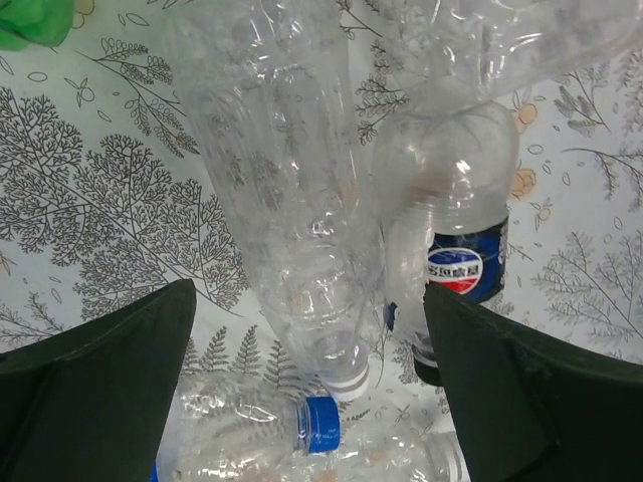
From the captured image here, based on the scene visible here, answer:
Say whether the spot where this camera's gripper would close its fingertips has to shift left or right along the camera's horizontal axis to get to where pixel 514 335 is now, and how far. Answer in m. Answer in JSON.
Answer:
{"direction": "right", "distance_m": 0.049}

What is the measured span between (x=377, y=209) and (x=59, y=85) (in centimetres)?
16.3

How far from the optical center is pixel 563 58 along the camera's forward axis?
20.3cm

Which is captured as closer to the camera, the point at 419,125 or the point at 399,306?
the point at 419,125

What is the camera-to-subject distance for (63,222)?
195mm

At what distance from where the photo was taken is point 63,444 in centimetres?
7.5

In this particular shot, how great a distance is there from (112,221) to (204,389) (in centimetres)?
11.6

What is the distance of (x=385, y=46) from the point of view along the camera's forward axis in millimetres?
186

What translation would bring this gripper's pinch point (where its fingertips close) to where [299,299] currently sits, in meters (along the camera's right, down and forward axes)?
(-0.007, 0.015, 0.084)

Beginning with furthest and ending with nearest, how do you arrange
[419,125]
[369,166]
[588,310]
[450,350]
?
[588,310] → [369,166] → [419,125] → [450,350]

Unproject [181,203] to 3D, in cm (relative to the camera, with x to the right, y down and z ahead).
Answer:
(-6.7, -2.1, 20.1)

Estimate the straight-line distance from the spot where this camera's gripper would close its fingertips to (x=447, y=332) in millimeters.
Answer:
51

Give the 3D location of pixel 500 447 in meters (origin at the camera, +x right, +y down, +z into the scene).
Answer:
(0.043, 0.046, 0.089)

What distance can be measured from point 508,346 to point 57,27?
0.173 metres

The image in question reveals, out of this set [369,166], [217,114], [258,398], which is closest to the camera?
[217,114]

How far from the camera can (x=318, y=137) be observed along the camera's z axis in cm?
19.9

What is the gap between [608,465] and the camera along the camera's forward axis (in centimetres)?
6.0

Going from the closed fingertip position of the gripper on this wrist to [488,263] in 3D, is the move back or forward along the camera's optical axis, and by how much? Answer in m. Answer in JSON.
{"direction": "forward", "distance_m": 0.022}

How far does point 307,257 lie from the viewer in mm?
224

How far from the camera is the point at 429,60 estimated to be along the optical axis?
0.192m

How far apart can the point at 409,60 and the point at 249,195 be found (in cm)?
10.3

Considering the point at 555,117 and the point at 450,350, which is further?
the point at 555,117

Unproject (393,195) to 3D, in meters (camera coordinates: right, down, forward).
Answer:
(0.035, -0.022, 0.173)

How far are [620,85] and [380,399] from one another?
0.784 ft

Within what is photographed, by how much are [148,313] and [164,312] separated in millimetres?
12

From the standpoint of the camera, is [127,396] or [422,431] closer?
[127,396]

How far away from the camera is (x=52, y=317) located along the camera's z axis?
0.213 metres
